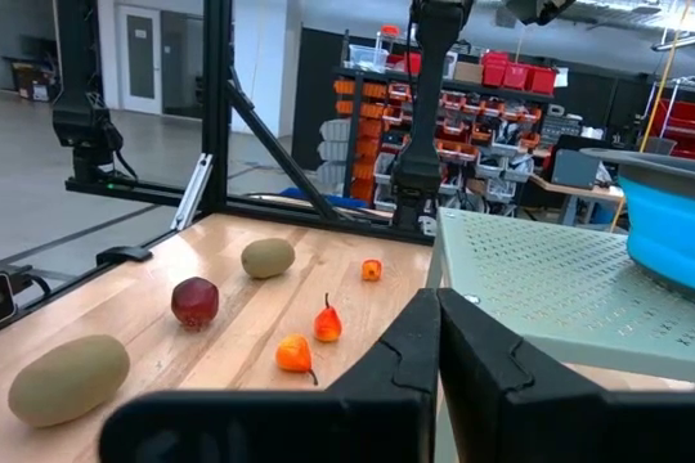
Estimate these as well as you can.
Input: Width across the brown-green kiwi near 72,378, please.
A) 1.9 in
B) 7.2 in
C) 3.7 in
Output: A
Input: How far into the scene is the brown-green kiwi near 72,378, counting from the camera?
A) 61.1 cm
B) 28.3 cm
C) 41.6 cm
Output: B
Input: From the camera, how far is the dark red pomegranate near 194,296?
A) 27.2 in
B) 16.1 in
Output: B
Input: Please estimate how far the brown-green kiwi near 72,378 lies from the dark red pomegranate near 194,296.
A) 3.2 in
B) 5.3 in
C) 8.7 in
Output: B
